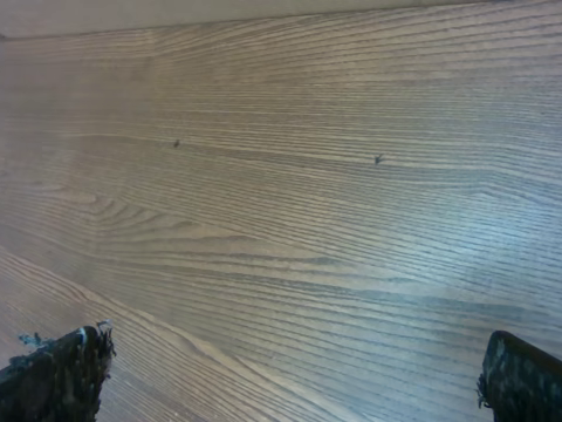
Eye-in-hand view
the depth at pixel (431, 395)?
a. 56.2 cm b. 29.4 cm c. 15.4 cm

b

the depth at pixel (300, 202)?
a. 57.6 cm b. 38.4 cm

b

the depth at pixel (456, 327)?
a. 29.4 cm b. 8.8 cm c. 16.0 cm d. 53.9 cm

a

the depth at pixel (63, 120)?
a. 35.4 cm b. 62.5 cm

b

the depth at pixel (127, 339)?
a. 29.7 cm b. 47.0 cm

b

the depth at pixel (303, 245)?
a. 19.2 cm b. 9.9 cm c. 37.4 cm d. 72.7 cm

c

